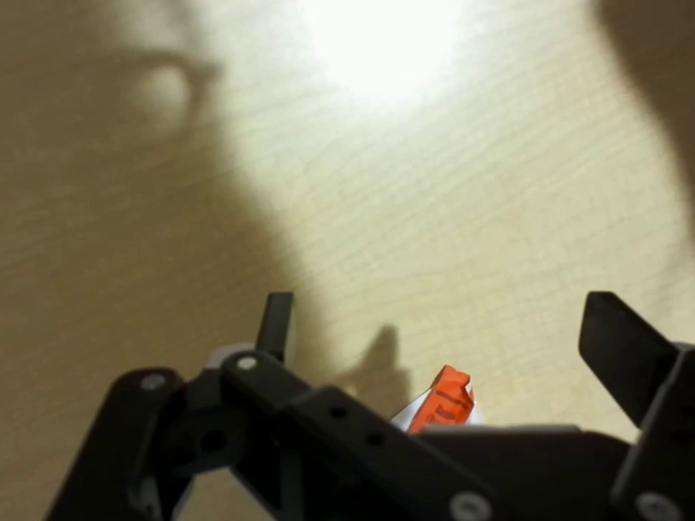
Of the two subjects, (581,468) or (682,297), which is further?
(682,297)

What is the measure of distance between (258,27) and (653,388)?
229 mm

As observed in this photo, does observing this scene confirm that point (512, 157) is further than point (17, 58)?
Yes

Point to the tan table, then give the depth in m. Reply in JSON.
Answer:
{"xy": [470, 239], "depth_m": 0.297}

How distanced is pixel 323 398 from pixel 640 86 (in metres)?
0.287

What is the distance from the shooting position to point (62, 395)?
27.6 cm

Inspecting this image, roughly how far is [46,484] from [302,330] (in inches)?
6.27

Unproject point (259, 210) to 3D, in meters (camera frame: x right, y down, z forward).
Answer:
(-0.046, -0.026, 0.276)

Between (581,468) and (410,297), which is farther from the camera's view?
(410,297)

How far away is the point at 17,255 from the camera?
0.855ft

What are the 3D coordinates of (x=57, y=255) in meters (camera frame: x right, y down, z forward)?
(-0.145, -0.002, 0.264)

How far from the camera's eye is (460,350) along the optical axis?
0.307 m

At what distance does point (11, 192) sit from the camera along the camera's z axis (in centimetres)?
25.5

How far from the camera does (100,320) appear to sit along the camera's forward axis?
273 millimetres

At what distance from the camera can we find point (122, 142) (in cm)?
26.0

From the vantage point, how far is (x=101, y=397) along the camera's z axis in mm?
280

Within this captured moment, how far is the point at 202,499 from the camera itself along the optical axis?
298mm

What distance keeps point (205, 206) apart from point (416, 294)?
0.124m
